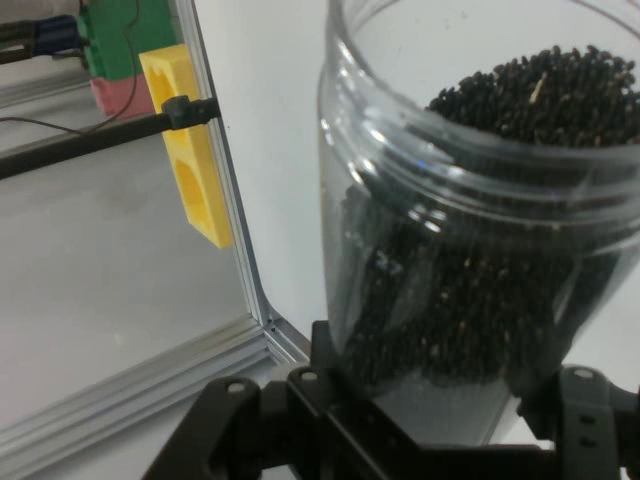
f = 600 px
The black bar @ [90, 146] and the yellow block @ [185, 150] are 0.231 m apart.
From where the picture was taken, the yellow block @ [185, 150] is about 0.908 m away.
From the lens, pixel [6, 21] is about 1.699 m away.
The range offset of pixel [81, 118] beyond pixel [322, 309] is 1.728 m.
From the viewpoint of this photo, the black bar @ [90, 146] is 0.687 m away.
